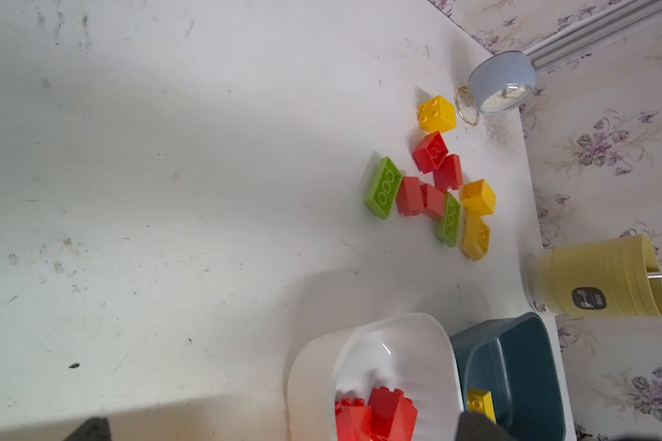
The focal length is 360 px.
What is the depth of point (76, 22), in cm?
23.9
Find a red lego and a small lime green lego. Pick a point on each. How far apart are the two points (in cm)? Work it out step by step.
Red lego: pixel (395, 413), depth ≈ 31.6 cm
Small lime green lego: pixel (380, 197), depth ≈ 39.6 cm
Gap in the image plane ≈ 18.6 cm
Depth gap = 39.6 - 31.6 = 8.0 cm
Straight-line distance = √(gap in the image plane² + depth gap²) = √(18.6² + 8.0²) = 20.2 cm
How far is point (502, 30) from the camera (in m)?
0.728
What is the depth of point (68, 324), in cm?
20.8
